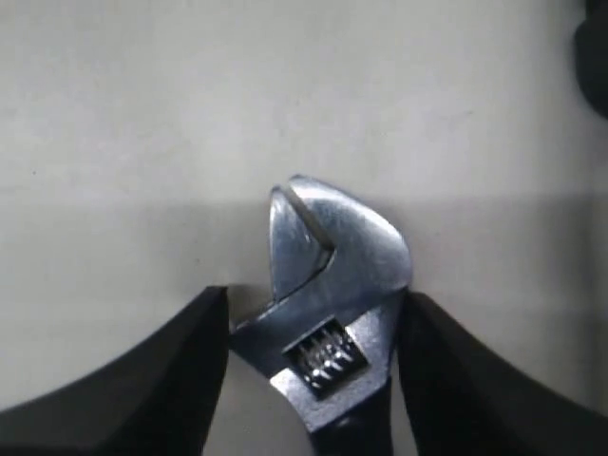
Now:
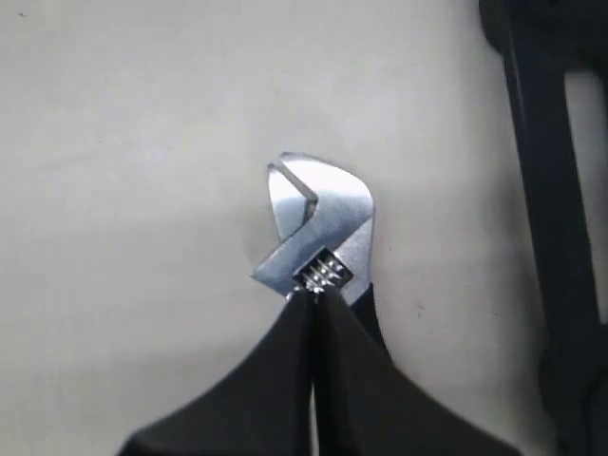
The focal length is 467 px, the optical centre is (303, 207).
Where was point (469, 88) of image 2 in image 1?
[564, 151]
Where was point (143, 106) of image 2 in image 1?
[110, 121]
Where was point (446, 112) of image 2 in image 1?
[528, 180]
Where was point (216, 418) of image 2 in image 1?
on the gripper
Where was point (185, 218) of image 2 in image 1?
[149, 284]
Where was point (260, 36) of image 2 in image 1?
[285, 44]
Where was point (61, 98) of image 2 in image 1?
out of view
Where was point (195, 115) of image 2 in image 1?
[181, 142]
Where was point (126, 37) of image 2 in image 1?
[98, 22]
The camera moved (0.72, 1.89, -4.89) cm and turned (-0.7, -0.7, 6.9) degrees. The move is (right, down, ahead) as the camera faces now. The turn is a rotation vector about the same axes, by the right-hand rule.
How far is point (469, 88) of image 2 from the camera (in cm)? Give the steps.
Match in image 1: (564, 151)
Lens distortion: small
Corrected for the turn = (564, 151) rotated by (0.7, 0.7, -6.9) degrees = (563, 113)
Disparity in x = 563 - 469 = 94 px
Pixels from centre = 563 - 303 = 260 px
Depth = (focal length × move right - pixels from centre × move ahead) / disparity = (467 × 0.72 - 260 × (-4.89)) / 94 = (336.24 - (-1271.4)) / 94 = 1607.64 / 94 = 17.1 cm
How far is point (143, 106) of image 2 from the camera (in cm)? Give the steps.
Match in image 1: (110, 121)
Lens distortion: small
Corrected for the turn = (110, 121) rotated by (0.7, 0.7, -6.9) degrees = (107, 139)
Disparity in x = 107 - 143 = -36 px
Pixels from centre = 107 - 303 = -196 px
Depth = (focal length × move right - pixels from centre × move ahead) / disparity = (467 × 0.72 - (-196) × (-4.89)) / (-36) = (336.24 - 958.44) / (-36) = -622.2 / (-36) = 17.3 cm
